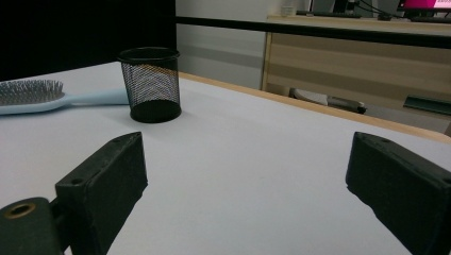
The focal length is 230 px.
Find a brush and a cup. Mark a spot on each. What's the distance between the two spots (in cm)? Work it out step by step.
Brush: pixel (35, 96), depth ≈ 40.1 cm
Cup: pixel (149, 62), depth ≈ 31.4 cm
Offset in the image plane ≈ 23.1 cm
Depth offset = 40.1 - 31.4 = 8.7 cm
Distance = √(offset in the image plane² + depth offset²) = √(23.1² + 8.7²) = 24.7 cm
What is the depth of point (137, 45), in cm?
157.9
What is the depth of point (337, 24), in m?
1.19
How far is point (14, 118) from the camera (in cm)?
35.3
